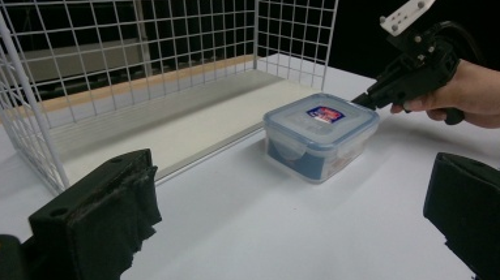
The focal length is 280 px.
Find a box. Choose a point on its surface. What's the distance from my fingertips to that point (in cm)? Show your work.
Where the fingertips would meet: pixel (287, 171), depth: about 11.4 cm
Box: pixel (320, 129), depth: about 29.5 cm
Forward = object depth - fingertip depth = 29.5 - 11.4 = 18.1 cm
Right of the fingertips: about 4.9 cm
Down from the fingertips: about -3.2 cm
Straight-line distance = sqrt(forward^2 + right^2 + down^2) = sqrt(18.1^2 + 4.9^2 + (-3.2)^2) = 19.0 cm
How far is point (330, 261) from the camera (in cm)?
22.1
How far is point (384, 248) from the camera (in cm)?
23.5
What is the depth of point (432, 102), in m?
0.341
